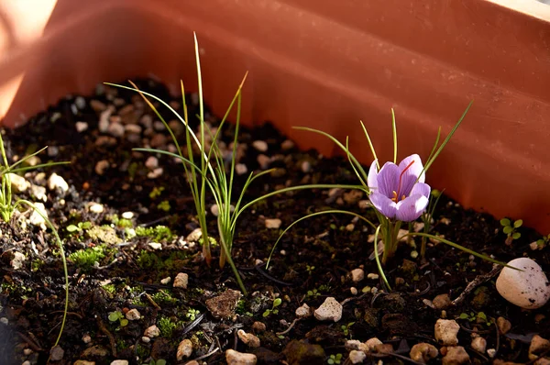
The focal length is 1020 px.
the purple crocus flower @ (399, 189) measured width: 0.041 m.
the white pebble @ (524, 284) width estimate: 0.026 m.
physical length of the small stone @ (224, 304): 0.021 m.
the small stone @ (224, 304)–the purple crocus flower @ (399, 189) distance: 0.121 m.
